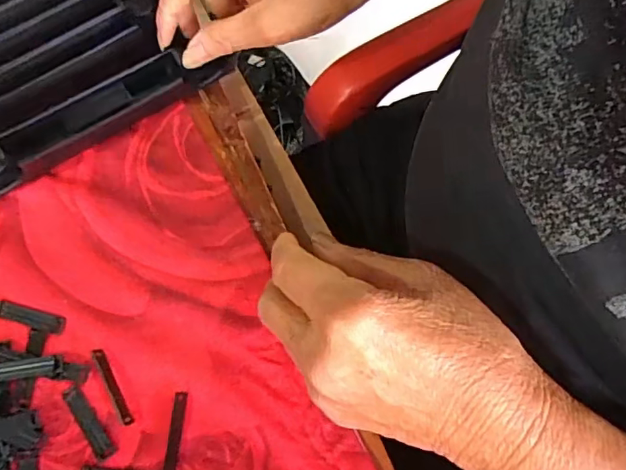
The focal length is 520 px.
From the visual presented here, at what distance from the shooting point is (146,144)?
1.160 ft

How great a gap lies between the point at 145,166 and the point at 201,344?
4.93 inches

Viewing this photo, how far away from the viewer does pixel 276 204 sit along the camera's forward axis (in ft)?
1.132

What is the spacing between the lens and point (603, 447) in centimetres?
19.4

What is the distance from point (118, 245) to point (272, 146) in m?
0.127

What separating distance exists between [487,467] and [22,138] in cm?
32.9

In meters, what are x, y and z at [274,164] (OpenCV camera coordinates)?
(-0.028, -0.050, 0.372)

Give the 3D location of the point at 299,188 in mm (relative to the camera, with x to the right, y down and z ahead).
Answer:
(-10, -32, 359)

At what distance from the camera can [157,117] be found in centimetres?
36.2

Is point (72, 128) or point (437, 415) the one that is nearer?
point (437, 415)

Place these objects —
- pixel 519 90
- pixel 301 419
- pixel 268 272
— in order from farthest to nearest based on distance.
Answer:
pixel 268 272 → pixel 301 419 → pixel 519 90

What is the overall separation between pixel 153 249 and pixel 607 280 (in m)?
0.249

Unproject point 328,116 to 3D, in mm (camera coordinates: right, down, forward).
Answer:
(12, -94, 412)

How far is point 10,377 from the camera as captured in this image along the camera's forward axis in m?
0.297

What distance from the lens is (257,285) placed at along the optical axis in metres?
0.319

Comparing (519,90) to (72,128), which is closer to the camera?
(519,90)

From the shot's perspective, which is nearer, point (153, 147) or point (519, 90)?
point (519, 90)

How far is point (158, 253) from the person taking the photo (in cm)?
32.7

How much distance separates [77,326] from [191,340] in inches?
2.68

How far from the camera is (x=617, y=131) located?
0.184 m

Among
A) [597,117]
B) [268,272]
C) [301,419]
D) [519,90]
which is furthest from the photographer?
[268,272]

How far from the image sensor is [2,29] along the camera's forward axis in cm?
36.4

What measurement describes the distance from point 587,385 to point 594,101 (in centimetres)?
12.2
